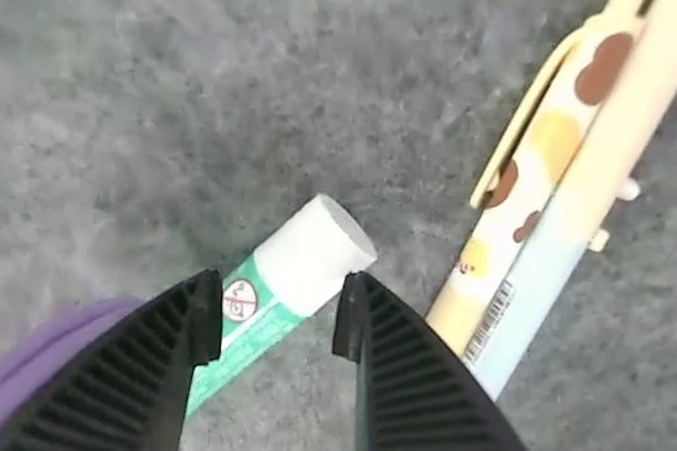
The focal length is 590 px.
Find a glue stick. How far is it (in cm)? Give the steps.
Pixel: (302, 260)
Edges: (231, 273), (285, 335)
Apparent span = sqrt((285 - 231)^2 + (335 - 273)^2) = 82 px
Physical span ≈ 1.9 cm
Depth = focal length * physical span / apparent span = 590 * 1.9 / 82 = 13.7 cm
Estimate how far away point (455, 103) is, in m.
0.13
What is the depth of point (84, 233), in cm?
15.2
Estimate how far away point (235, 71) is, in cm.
13.9
